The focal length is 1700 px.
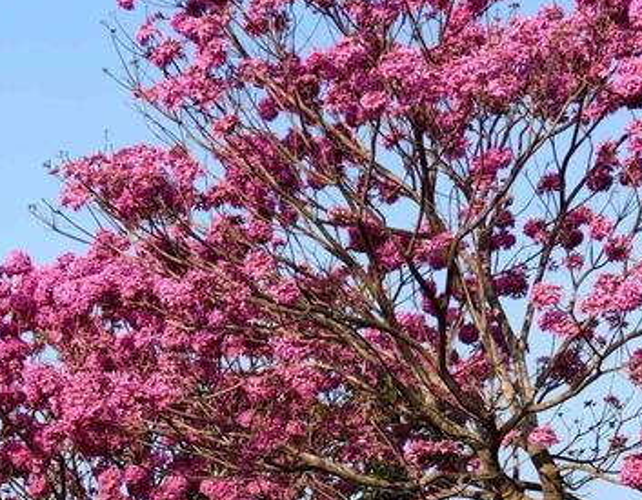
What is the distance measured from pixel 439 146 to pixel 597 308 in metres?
1.75

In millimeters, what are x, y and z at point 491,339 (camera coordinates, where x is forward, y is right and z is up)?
(14035, 1411, -735)

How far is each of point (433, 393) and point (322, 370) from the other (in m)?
1.59

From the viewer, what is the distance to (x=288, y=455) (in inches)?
591

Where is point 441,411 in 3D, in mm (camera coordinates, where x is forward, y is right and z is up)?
(13703, 967, -1304)

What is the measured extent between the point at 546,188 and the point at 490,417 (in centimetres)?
242

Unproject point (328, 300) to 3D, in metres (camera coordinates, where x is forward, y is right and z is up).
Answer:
(13.34, 0.06, -0.40)

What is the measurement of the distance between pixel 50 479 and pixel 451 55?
20.9 ft

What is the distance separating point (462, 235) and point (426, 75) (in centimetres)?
124

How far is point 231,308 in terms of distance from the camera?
557 inches

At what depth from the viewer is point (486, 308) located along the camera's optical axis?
13984 millimetres

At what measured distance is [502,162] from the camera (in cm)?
1342

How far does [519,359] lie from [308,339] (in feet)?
5.79

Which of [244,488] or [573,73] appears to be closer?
[573,73]

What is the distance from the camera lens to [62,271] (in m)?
17.2

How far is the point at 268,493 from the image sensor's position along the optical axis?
15.7 m

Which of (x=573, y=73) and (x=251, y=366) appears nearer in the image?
(x=573, y=73)

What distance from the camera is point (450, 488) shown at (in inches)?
547

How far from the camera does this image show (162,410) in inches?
584

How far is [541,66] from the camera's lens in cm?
1287
